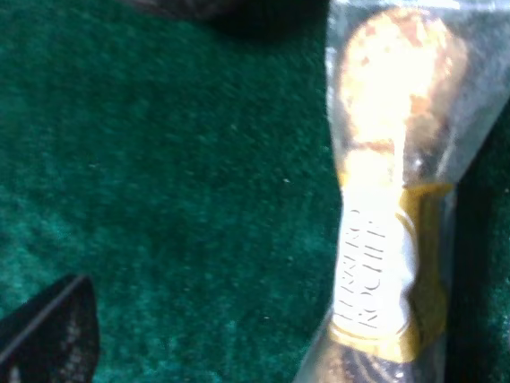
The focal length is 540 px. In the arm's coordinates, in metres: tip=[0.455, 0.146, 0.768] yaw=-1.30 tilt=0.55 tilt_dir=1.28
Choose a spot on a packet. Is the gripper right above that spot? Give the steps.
Packet: pixel (431, 46)
Spot straight below the gripper: (323, 296)
Offset right in the picture: about 0.024 m
Offset up in the picture: about 0.057 m
Picture right, in the arm's axes = (cos(yaw), sin(yaw)) = (cos(-1.30), sin(-1.30)) = (0.267, -0.964)
Picture up, in the arm's axes = (-sin(yaw), cos(yaw)) = (0.964, 0.267)
Move = offset right * picture right + offset up * picture up = 0.024 * (0.267, -0.964) + 0.057 * (0.964, 0.267) = (0.061, -0.008) m
New position = tip + move = (0.455, 0.146) + (0.061, -0.008) = (0.516, 0.138) m
Distance to move = sqrt(0.061^2 + (-0.008)^2) = 0.062 m
Lined up (within 0.02 m)? 0.062 >= 0.02, so no
